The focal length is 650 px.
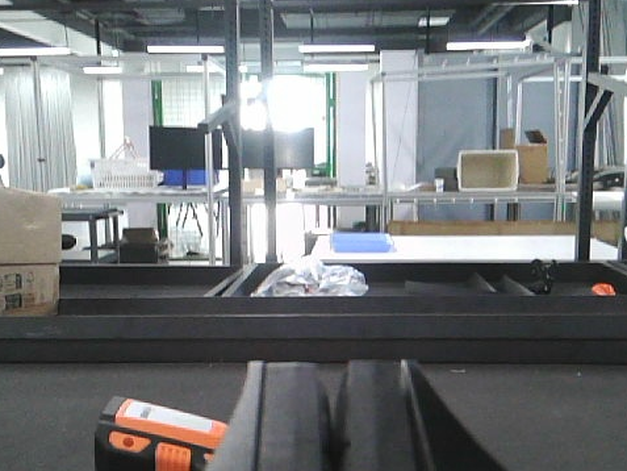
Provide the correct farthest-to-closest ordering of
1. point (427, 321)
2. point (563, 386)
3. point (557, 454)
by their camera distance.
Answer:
point (427, 321)
point (563, 386)
point (557, 454)

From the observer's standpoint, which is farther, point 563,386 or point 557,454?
point 563,386

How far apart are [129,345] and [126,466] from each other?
70.1cm

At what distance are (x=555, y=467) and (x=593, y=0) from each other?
1.762 metres

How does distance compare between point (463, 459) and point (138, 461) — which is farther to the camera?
point (138, 461)

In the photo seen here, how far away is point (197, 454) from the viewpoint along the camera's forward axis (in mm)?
406

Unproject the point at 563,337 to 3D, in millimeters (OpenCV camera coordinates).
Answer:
(392, 160, 1021)

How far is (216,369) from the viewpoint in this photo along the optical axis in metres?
1.036

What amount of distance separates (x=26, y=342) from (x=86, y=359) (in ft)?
0.325

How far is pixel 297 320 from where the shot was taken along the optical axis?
1048 mm

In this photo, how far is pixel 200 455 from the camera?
1.328ft

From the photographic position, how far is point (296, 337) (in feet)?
3.451

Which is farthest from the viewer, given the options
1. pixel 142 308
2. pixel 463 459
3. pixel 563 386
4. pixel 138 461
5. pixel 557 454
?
pixel 142 308

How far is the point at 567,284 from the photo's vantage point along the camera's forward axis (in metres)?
2.003

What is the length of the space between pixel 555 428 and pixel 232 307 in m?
0.688

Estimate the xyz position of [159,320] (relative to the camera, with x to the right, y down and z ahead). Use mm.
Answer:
(-248, 137, 1062)

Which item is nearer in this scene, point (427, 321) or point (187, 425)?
point (187, 425)

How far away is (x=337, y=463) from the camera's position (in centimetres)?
8.6

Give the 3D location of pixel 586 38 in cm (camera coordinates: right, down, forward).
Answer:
(85.9, -61.9, 203.6)

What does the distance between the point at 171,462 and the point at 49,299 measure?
3.343 ft

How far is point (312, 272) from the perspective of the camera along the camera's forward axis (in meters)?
1.845

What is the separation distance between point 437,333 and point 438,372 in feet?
0.217

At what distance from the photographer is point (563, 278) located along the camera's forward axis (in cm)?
203.3
